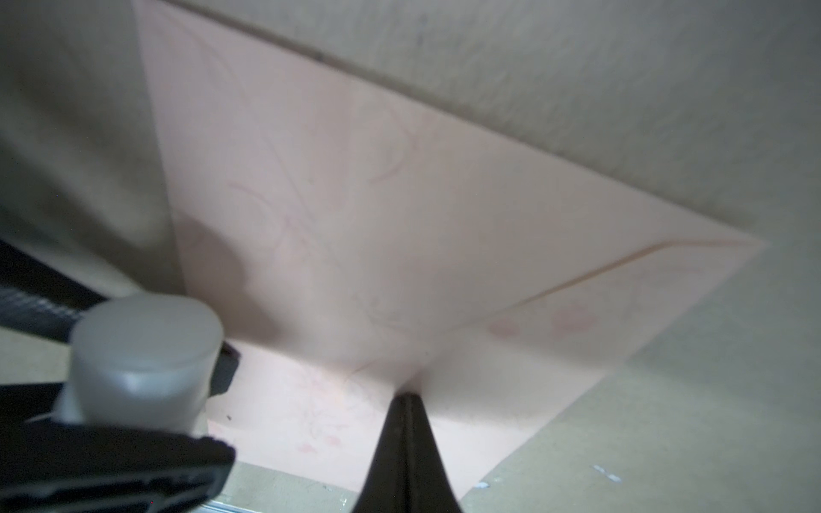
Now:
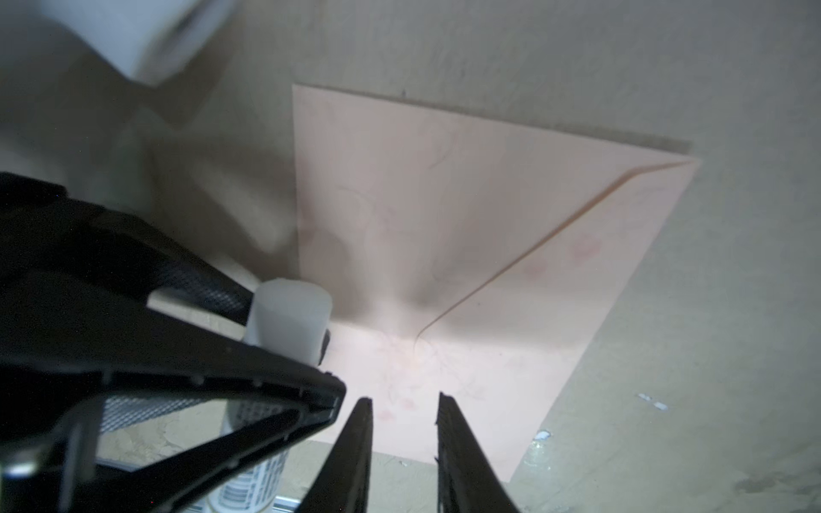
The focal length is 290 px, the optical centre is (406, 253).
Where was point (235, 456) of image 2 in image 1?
moved
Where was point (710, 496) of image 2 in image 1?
out of view
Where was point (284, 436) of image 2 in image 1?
moved
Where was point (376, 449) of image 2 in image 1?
[294, 473]
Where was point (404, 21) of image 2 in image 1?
out of view
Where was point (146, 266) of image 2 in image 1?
moved
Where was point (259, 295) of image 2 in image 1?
moved
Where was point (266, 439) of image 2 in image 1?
moved
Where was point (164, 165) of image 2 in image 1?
out of view
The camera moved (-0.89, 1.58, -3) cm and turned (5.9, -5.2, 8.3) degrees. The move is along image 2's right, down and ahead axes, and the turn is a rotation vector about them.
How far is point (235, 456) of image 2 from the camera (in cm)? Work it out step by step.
Same point in image 1: it moved, so can't triangulate
Depth by eye ≈ 8.0 cm
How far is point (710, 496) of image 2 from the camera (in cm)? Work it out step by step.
Same point in image 1: out of view, so can't triangulate
Depth by eye ≈ 14.6 cm
